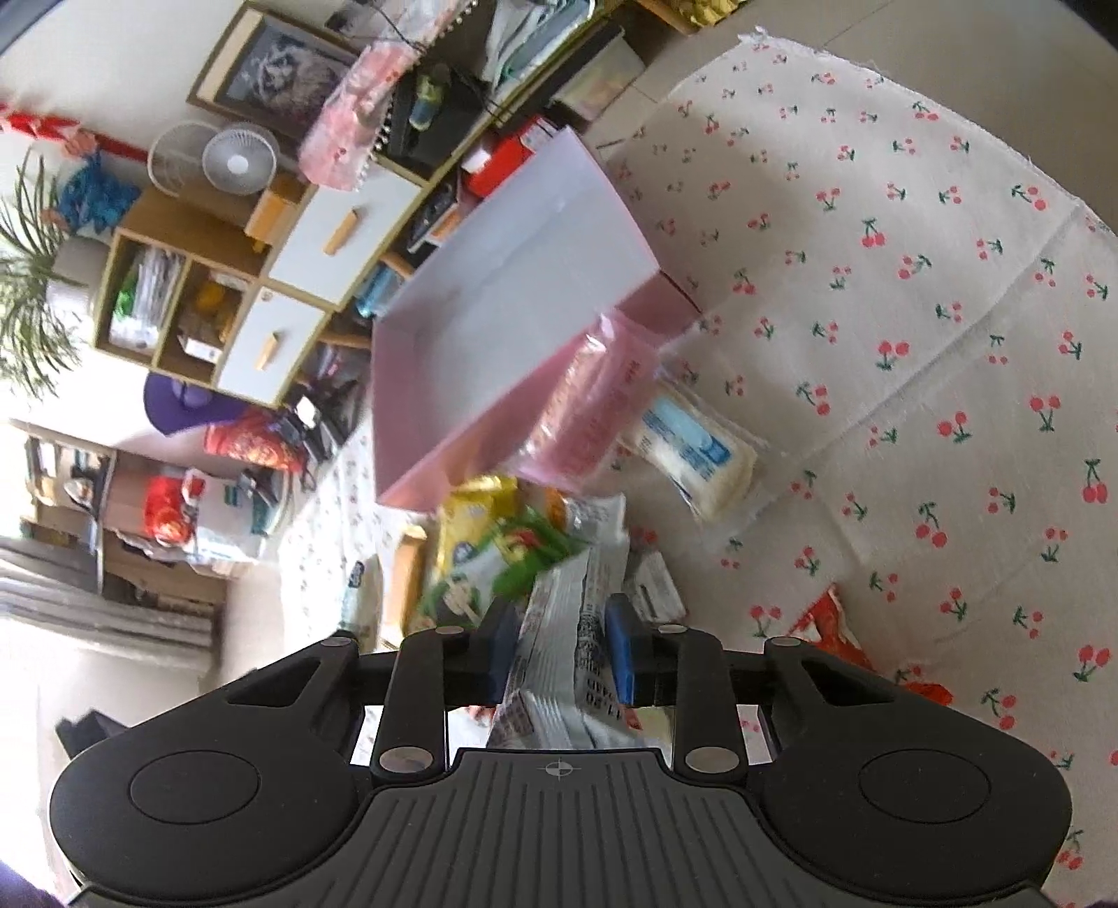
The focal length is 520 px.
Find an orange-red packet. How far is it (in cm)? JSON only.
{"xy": [839, 629], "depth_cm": 17.2}
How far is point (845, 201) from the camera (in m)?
0.21
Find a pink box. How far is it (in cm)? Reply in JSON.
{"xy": [448, 453], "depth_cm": 31.9}
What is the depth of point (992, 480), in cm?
14.9
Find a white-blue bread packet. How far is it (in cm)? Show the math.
Position in the image: (699, 453)
Edge pixels: (668, 477), (719, 426)
Size in pixels = √((719 − 668)² + (477 − 426)²) = 72 px
True size ≈ 3.2 cm
Depth = focal length × true size ÷ size in pixels = 520 × 3.2 ÷ 72 = 23.1 cm
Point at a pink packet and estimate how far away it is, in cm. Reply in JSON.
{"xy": [594, 404], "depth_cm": 24.9}
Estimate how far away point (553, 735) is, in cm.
11.4
